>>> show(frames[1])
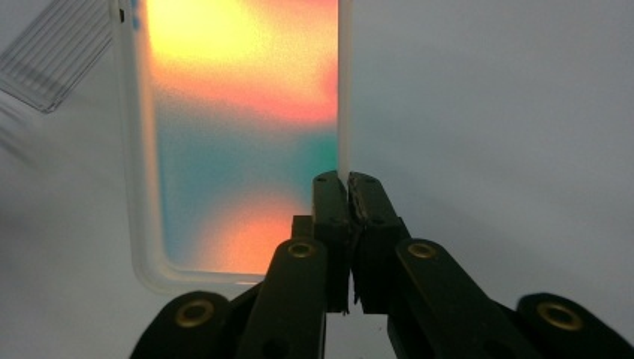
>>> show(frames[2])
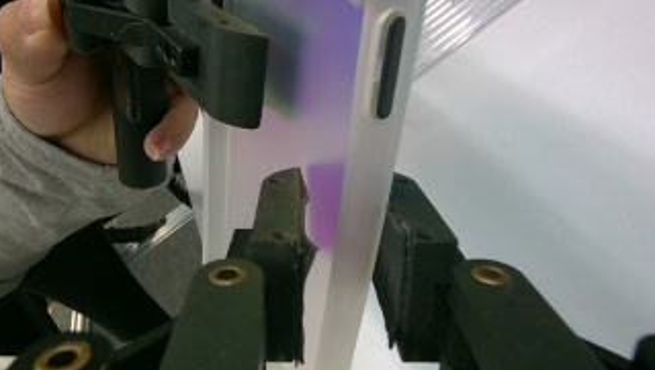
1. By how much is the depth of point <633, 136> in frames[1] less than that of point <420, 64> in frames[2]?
158 millimeters
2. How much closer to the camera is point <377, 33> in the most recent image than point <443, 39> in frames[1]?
146 millimeters
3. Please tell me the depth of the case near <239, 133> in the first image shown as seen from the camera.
approx. 151 millimeters
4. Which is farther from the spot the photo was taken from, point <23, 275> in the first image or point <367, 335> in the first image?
point <23, 275> in the first image
